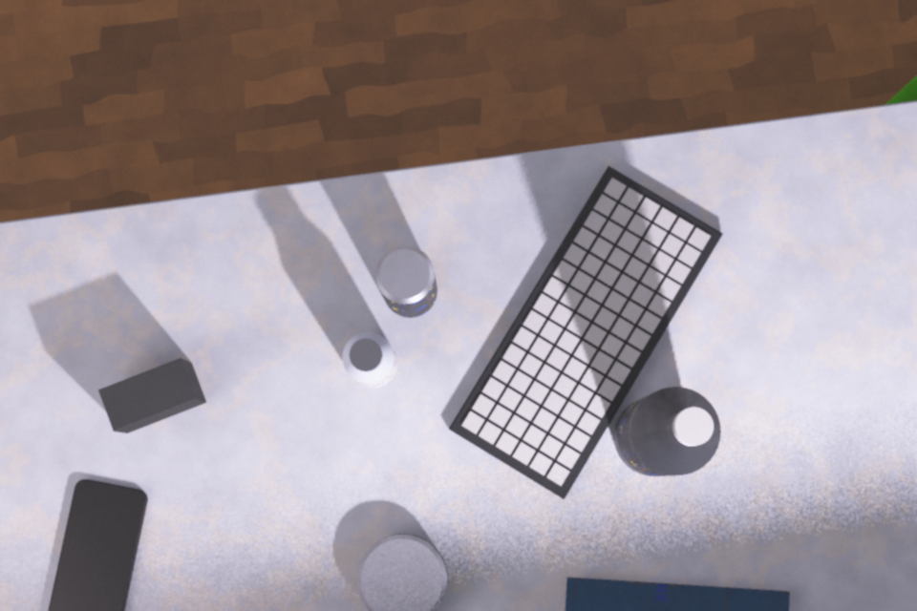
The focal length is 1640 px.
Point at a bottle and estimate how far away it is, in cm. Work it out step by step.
Position in the image: (668, 432)
Edges: (648, 395), (687, 473)
Apparent size = √((687 − 648)² + (473 − 395)²) = 87 px
Actual size ≈ 7.4 cm
Distance from the camera = focal length × actual size ÷ apparent size = 1640 × 7.4 ÷ 87 = 139.5 cm
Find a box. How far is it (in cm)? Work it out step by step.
Position in the image: (152, 396)
Edges: (107, 413), (197, 378)
Apparent size = √((197 − 107)² + (413 − 378)²) = 97 px
Actual size ≈ 8.9 cm
Distance from the camera = focal length × actual size ÷ apparent size = 1640 × 8.9 ÷ 97 = 150.5 cm
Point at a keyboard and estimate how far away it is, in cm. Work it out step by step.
Position in the image: (586, 332)
Edges: (506, 463), (664, 200)
Apparent size = √((664 − 506)² + (463 − 200)²) = 307 px
Actual size ≈ 29.9 cm
Distance from the camera = focal length × actual size ÷ apparent size = 1640 × 29.9 ÷ 307 = 159.7 cm
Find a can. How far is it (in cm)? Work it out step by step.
Position in the image: (407, 281)
Edges: (382, 293), (433, 268)
Apparent size = √((433 − 382)² + (293 − 268)²) = 57 px
Actual size ≈ 5.1 cm
Distance from the camera = focal length × actual size ÷ apparent size = 1640 × 5.1 ÷ 57 = 146.7 cm
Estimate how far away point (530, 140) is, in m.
2.538
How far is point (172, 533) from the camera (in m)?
1.582
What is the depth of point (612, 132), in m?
2.538
